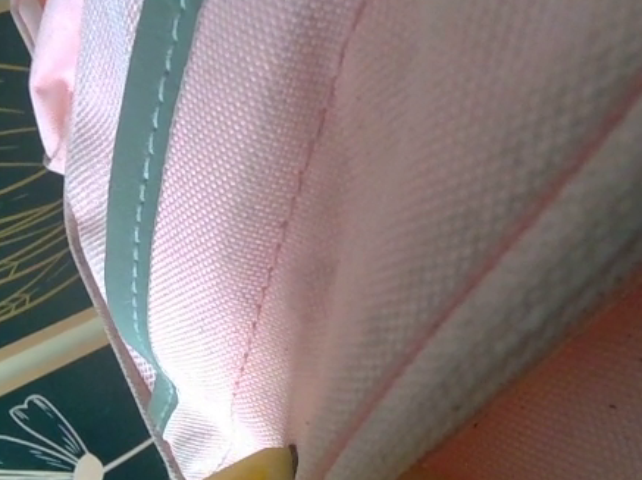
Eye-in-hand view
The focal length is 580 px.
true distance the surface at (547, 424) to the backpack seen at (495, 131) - 3.4 centimeters
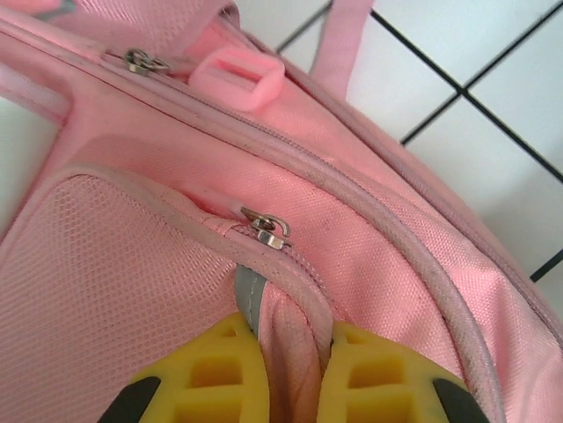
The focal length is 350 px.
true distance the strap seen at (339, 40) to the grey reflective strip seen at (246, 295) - 19.7 centimeters
